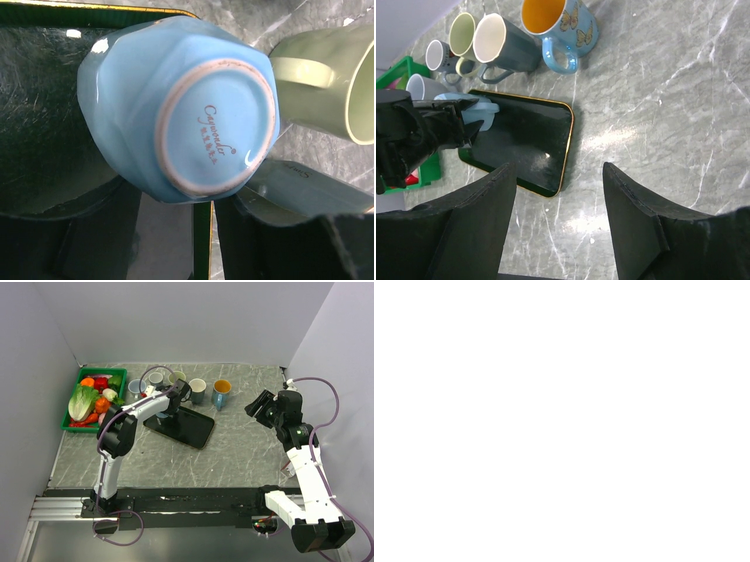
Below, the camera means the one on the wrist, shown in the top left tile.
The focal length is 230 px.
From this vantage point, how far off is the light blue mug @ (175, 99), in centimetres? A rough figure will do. 7 cm.
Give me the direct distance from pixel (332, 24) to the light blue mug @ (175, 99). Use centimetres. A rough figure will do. 26 cm.
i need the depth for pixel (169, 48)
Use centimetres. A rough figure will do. 7 cm.
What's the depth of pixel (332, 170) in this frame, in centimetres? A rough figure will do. 33 cm.
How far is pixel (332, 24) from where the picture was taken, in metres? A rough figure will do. 0.24 m.
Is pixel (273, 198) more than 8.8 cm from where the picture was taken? Yes.
